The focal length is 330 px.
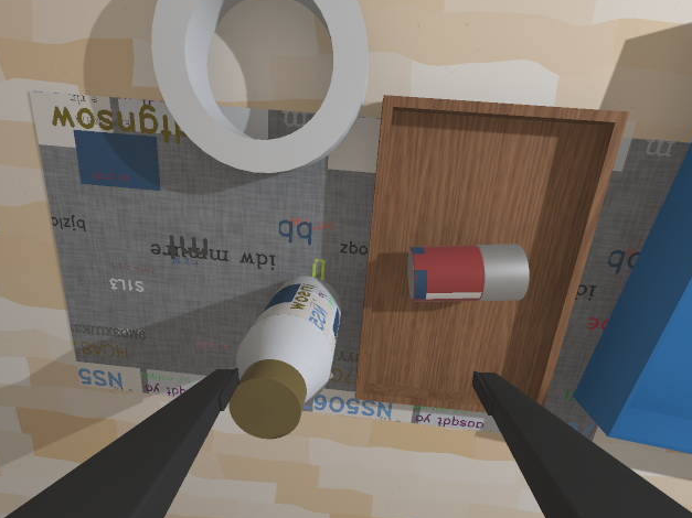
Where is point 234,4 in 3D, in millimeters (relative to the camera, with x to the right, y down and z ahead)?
(-61, -139, 179)

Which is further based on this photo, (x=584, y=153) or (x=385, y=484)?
(x=385, y=484)

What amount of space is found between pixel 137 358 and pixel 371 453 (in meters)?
0.195

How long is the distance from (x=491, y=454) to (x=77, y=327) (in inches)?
12.89

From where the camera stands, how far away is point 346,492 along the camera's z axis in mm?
275

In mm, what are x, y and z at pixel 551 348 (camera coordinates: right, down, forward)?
(130, 57, 209)

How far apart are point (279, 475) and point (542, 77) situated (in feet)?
1.109

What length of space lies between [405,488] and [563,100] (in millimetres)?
299

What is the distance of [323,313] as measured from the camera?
0.184 m

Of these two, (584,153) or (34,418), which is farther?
(34,418)

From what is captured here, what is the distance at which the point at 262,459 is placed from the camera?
27.1 centimetres

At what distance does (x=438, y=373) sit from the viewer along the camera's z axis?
233mm

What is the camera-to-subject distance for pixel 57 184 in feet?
0.707

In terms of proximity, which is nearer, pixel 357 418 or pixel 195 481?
pixel 357 418

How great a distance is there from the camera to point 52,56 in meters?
0.195

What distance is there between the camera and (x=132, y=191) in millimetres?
213

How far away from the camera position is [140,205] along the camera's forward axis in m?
0.216
